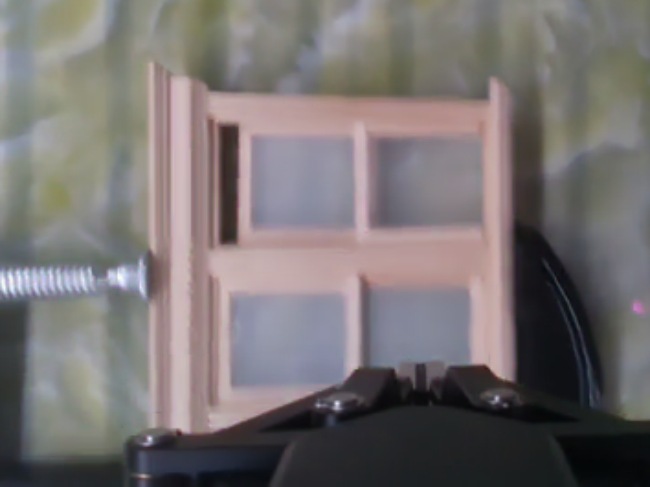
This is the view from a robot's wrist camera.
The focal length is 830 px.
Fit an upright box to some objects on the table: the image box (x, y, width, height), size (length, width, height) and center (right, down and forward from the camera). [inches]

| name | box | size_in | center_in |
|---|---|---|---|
| wooden toy cabinet | [149, 64, 367, 368] | [5.7, 5.5, 1.0] | [0.2, 0.0, 14.0] |

